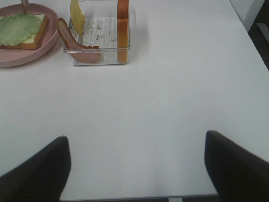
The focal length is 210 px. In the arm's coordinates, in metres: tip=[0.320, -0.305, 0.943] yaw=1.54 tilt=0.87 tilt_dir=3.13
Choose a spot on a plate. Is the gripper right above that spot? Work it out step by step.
Plate: pixel (25, 59)
Where the gripper would land: (132, 187)
Offset right in the image ≈ -0.224 m
Offset up in the image ≈ 0.247 m
Image right, in the arm's axes = (cos(yaw), sin(yaw)) = (cos(1.54), sin(1.54)) = (0.031, 1.000)
Image up, in the arm's axes = (-sin(yaw), cos(yaw)) = (-1.000, 0.031)
Move = offset right × image right + offset up × image up = -0.224 × (0.031, 1.000) + 0.247 × (-1.000, 0.031) = (-0.254, -0.216) m
Goal = tip + move = (0.320, -0.305) + (-0.254, -0.216) = (0.066, -0.521) m
Distance to move = √((-0.254)² + (-0.216)²) = 0.333 m
Lined up (within 0.02 m)? 0.333 ≥ 0.02, so no
